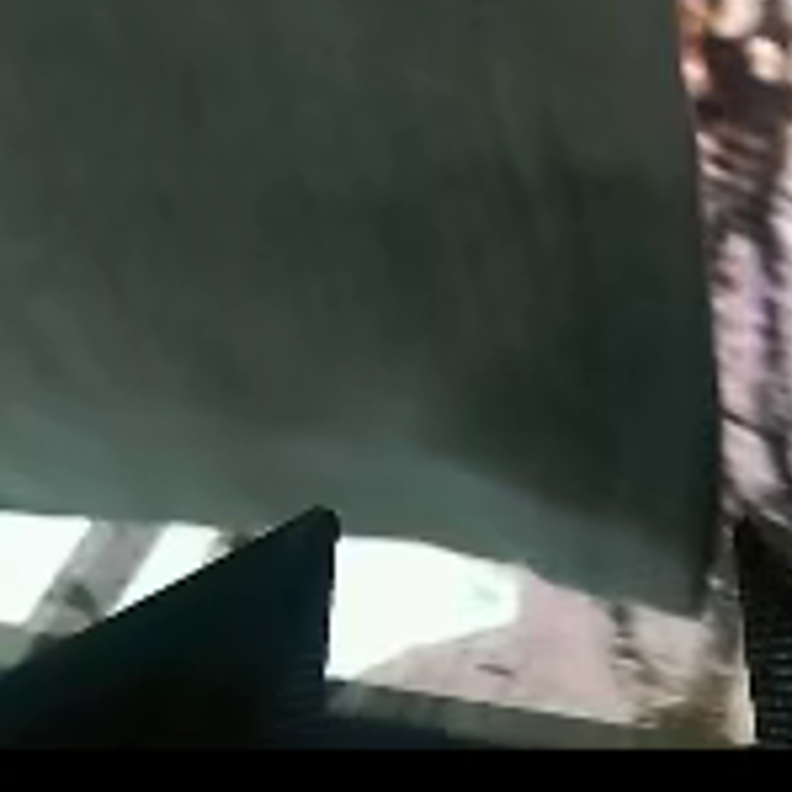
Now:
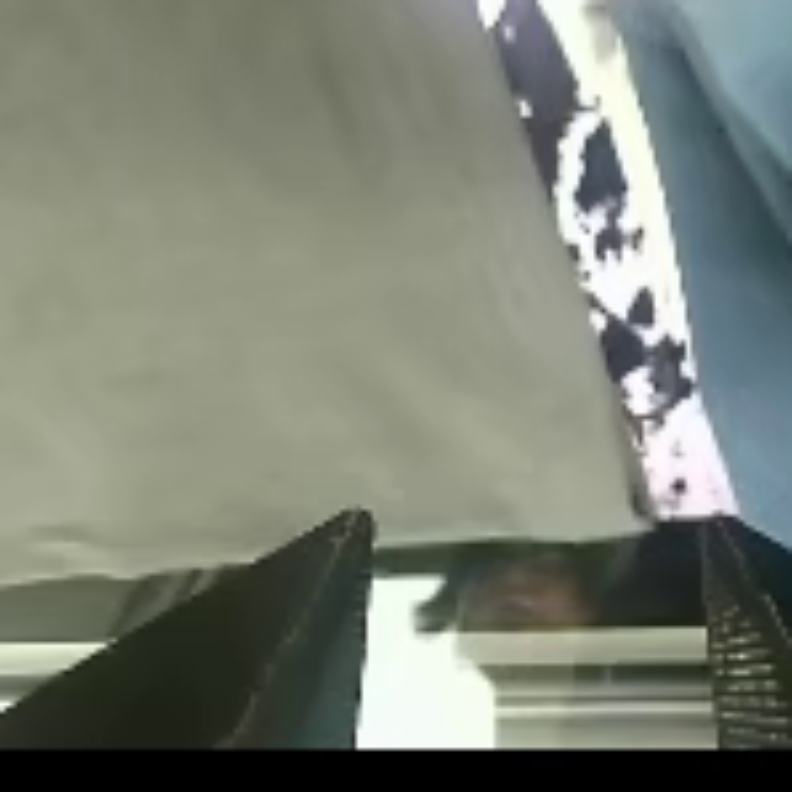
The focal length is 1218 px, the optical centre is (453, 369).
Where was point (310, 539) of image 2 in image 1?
on the gripper
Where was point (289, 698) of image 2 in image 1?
on the gripper
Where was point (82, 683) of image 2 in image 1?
on the gripper
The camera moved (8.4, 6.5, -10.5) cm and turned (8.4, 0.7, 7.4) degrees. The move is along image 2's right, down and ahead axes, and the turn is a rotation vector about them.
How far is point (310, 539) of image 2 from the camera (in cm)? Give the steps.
Match in image 1: it moves with the camera, so can't triangulate
Depth ≈ 15.5 cm
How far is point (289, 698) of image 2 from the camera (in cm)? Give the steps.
Match in image 1: it moves with the camera, so can't triangulate
Depth ≈ 13.2 cm
